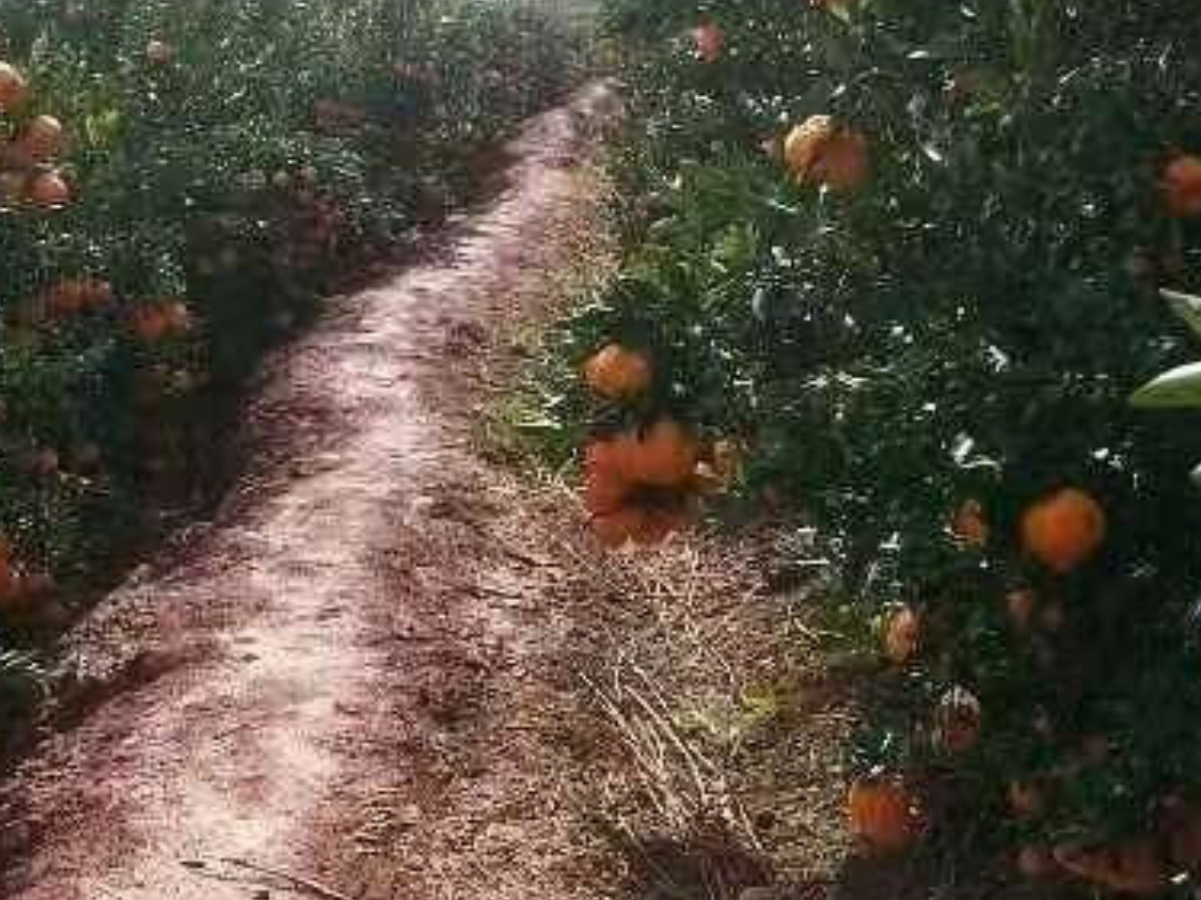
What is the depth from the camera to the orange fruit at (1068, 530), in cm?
245.7
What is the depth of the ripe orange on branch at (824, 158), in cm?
292.0
